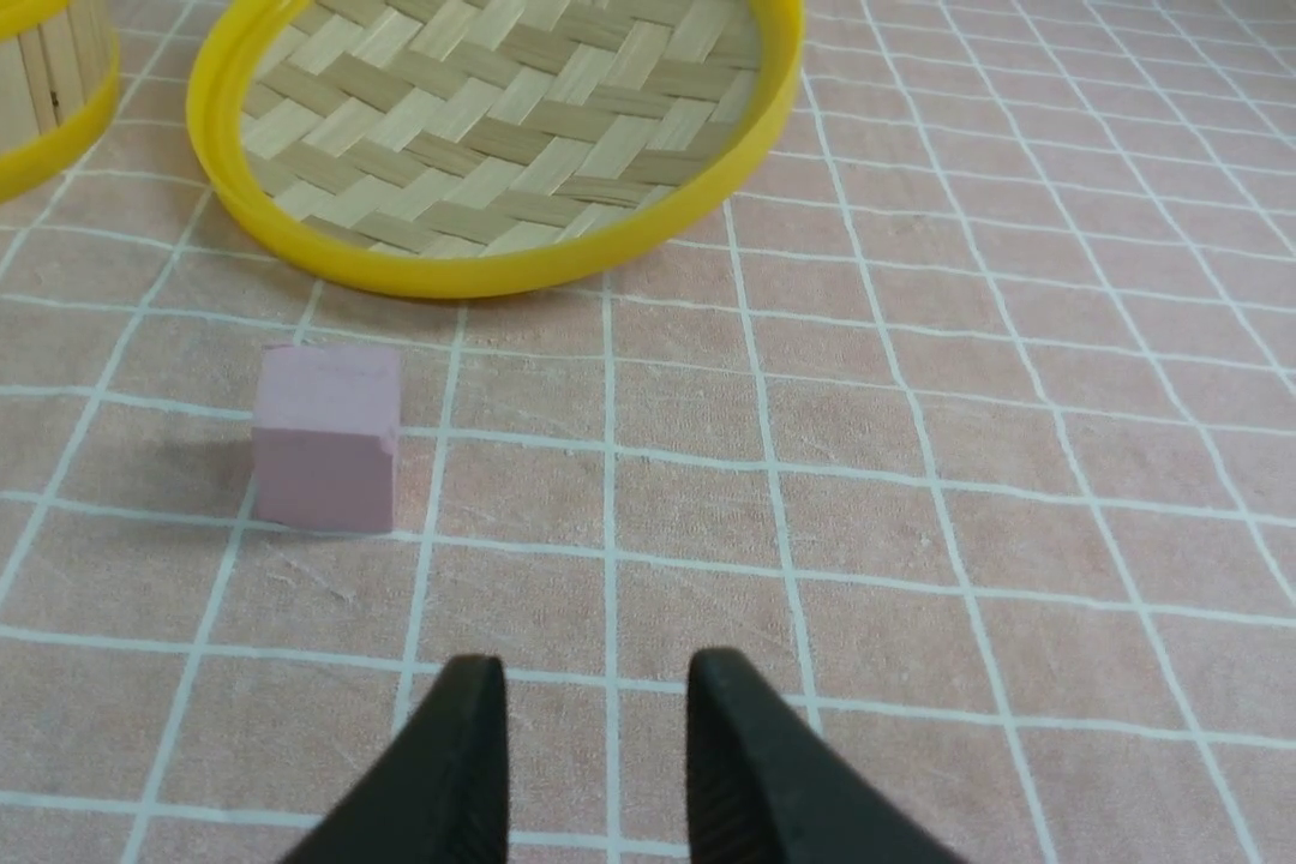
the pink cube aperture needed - 34 mm
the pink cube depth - 266 mm
